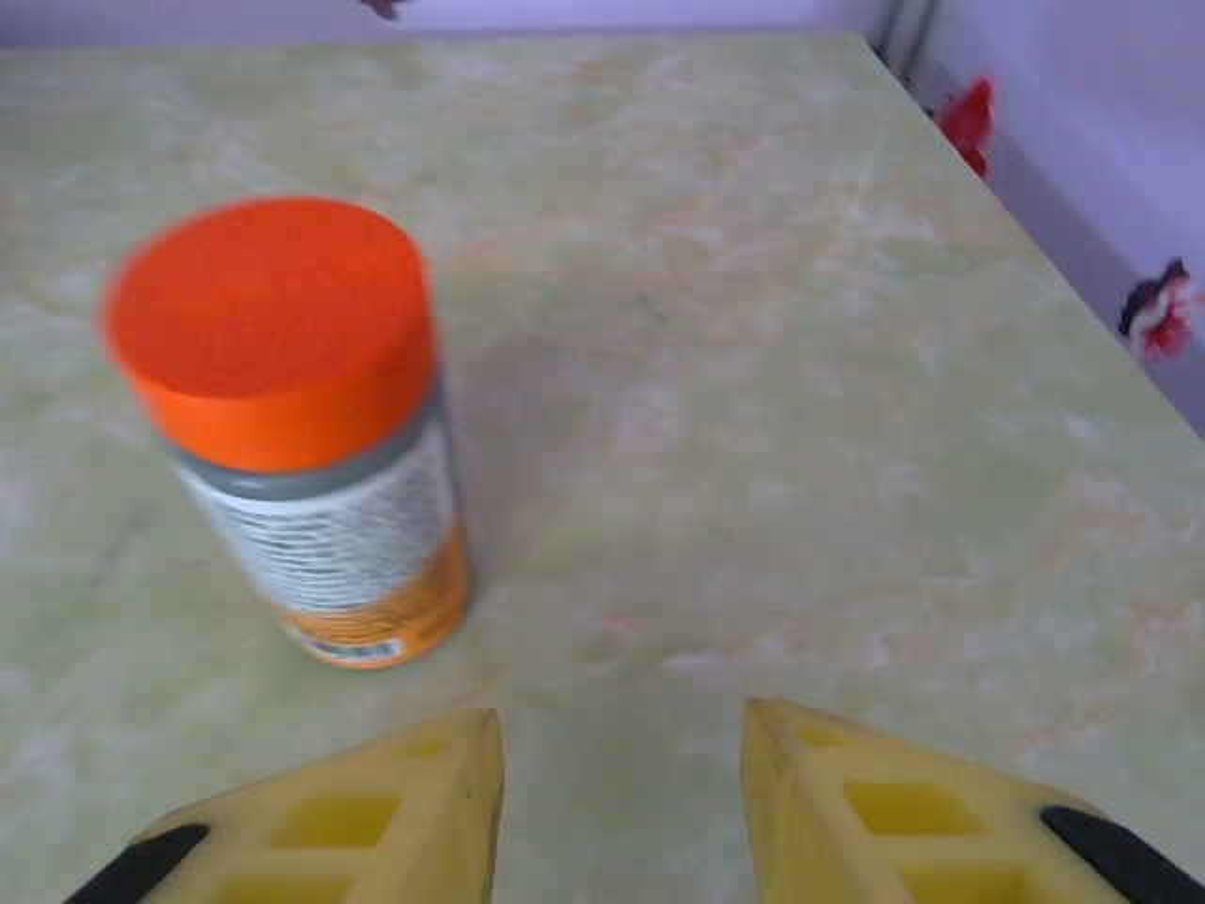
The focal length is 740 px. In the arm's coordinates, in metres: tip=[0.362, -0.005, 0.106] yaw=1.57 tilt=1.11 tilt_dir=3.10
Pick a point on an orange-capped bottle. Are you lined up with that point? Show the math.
Orange-capped bottle: pixel (270, 328)
Where the gripper would land if lowered straight down: (593, 874)
Gap right in the picture ≈ -0.055 m
Gap up in the picture ≈ 0.058 m
Picture right, in the arm's axes = (cos(yaw), sin(yaw)) = (cos(1.57), sin(1.57)) = (0.001, 1.000)
Picture up, in the arm's axes = (-sin(yaw), cos(yaw)) = (-1.000, 0.001)
Move = gap right × picture right + gap up × picture up = -0.055 × (0.001, 1.000) + 0.058 × (-1.000, 0.001) = (-0.058, -0.055) m
Target = tip + move = (0.362, -0.005) + (-0.058, -0.055) = (0.304, -0.060) m
Distance to move = √((-0.058)² + (-0.055)²) = 0.080 m
Lined up (within 0.02 m)? 0.080 ≥ 0.02, so no
